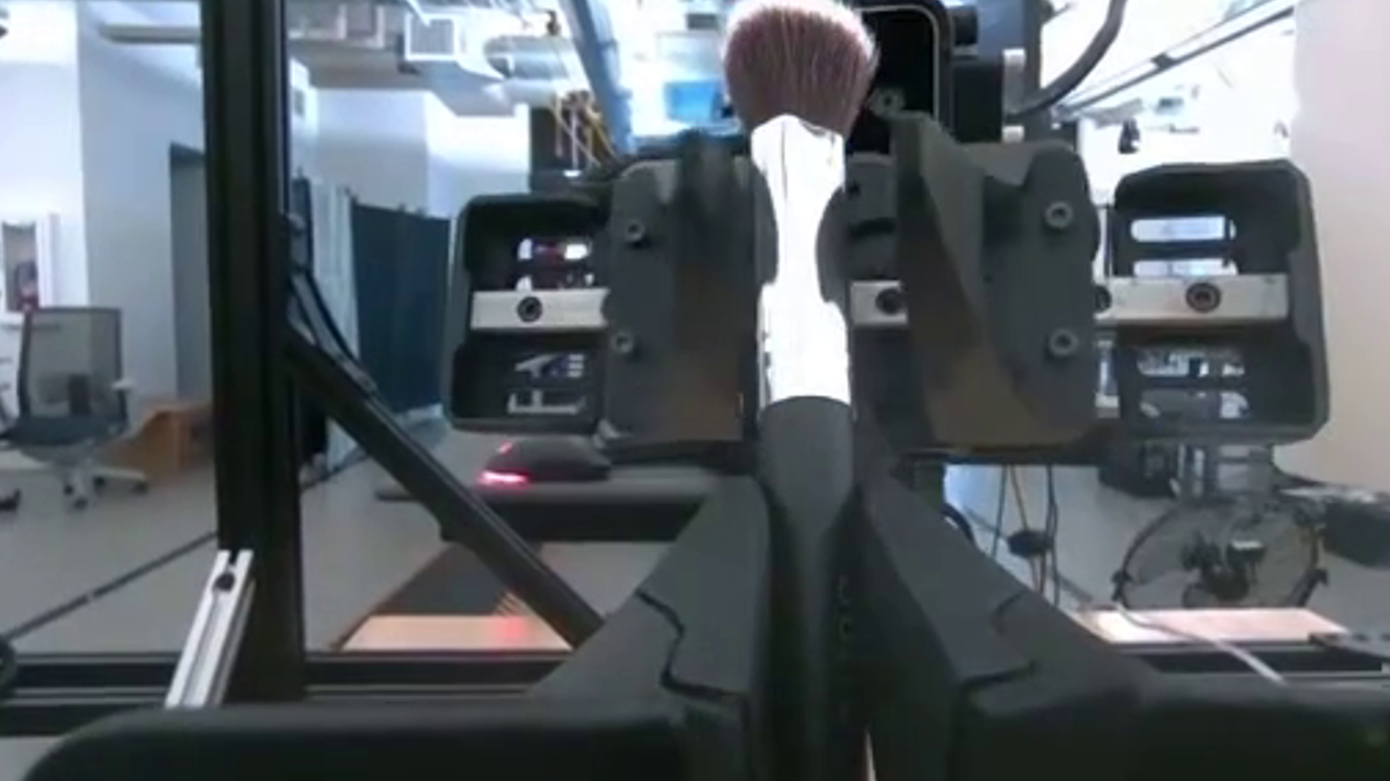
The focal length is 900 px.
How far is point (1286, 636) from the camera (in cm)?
62.3
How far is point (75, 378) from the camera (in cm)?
392.5
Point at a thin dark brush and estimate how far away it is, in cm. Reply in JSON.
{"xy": [796, 50], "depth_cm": 12.0}
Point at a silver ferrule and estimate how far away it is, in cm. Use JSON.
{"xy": [796, 152], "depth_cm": 11.8}
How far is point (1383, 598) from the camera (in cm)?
308.3
